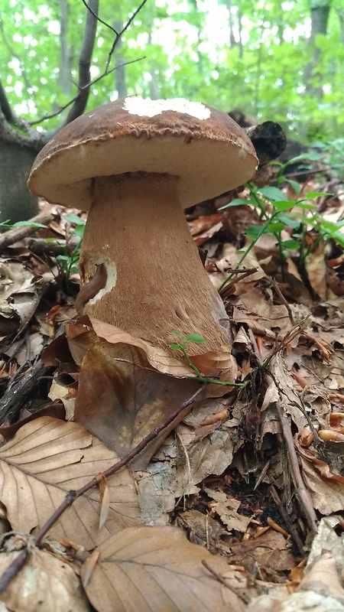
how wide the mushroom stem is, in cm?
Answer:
7.1 centimeters
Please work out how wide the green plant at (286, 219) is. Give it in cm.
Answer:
11.2 centimeters
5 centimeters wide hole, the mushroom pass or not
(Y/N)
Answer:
N
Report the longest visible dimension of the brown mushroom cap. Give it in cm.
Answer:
10.8 centimeters
